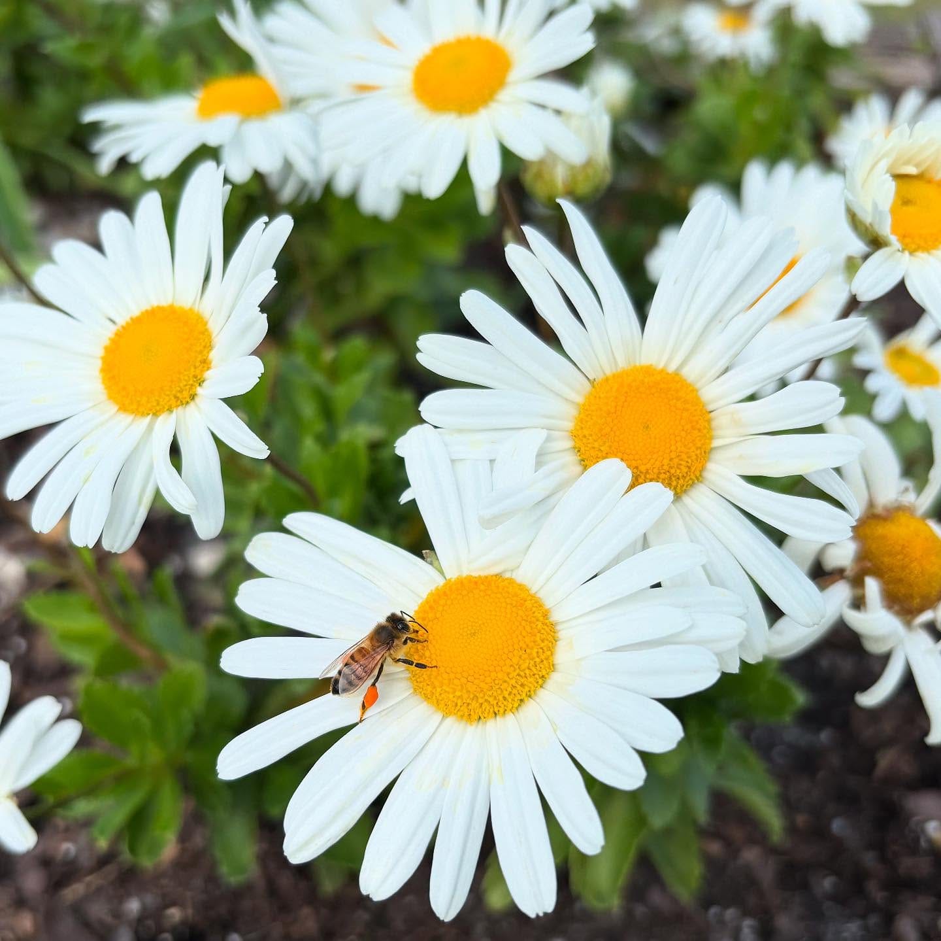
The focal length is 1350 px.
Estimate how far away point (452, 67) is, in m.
0.212
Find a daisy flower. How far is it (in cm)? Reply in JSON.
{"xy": [478, 671], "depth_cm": 15.8}
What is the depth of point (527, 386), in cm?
16.9
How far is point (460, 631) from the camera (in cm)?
16.0
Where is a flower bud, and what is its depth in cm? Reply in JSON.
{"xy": [574, 175], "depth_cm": 22.1}
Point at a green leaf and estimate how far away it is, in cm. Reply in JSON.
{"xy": [613, 853], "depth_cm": 19.7}
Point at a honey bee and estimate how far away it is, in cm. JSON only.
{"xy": [374, 658], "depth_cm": 15.5}
